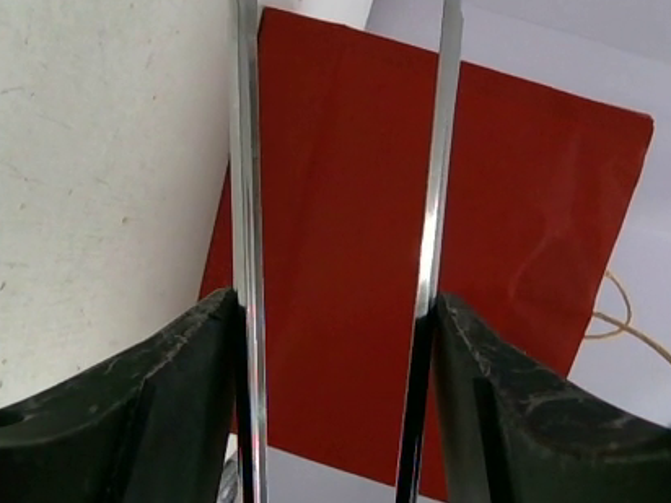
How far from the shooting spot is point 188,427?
106 mm

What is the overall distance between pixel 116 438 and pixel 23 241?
187 millimetres

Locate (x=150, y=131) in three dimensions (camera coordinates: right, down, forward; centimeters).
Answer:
(-9.1, -5.9, 31.6)

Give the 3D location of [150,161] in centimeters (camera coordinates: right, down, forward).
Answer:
(-9.4, -4.6, 32.7)

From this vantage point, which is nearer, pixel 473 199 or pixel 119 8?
pixel 119 8

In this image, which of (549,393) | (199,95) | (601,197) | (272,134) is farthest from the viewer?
(272,134)

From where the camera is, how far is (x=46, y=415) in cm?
7.8

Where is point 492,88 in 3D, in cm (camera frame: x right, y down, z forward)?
(9.9, -10.2, 39.5)

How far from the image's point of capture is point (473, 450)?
0.294ft

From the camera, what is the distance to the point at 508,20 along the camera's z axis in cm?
92.7

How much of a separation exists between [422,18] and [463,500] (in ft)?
3.05

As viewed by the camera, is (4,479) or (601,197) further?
(601,197)

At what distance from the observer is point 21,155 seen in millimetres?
222

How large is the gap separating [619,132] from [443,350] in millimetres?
324

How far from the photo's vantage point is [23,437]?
0.07 m

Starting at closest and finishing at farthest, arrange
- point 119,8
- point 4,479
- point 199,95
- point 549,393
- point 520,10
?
point 4,479, point 549,393, point 119,8, point 199,95, point 520,10

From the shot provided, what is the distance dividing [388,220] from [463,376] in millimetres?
332

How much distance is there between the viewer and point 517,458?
65mm

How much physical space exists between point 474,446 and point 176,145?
29.9 centimetres

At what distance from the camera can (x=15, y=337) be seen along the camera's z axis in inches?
9.98

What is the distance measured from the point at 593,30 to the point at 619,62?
0.07 meters

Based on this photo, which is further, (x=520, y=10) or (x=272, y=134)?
(x=520, y=10)

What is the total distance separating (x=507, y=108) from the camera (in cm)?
39.5
